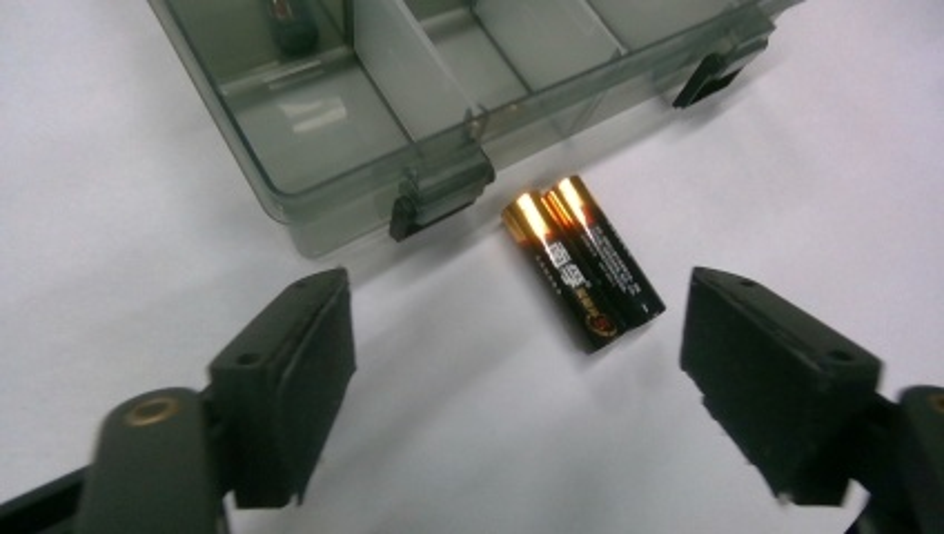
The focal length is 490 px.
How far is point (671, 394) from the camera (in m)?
0.146
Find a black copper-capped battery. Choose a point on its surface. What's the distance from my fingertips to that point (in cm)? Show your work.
Where the fingertips would meet: at (513, 299), depth: about 11.4 cm
Black copper-capped battery: at (591, 236), depth: about 14.6 cm
Ahead = object depth - fingertip depth = 14.6 - 11.4 = 3.2 cm
Right of the fingertips: about 2.6 cm
Down from the fingertips: about -1.7 cm
Total distance = sqrt(ahead^2 + right^2 + down^2) = sqrt(3.2^2 + 2.6^2 + (-1.7)^2) = 4.5 cm
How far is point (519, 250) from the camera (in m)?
0.151
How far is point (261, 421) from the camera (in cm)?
6.2
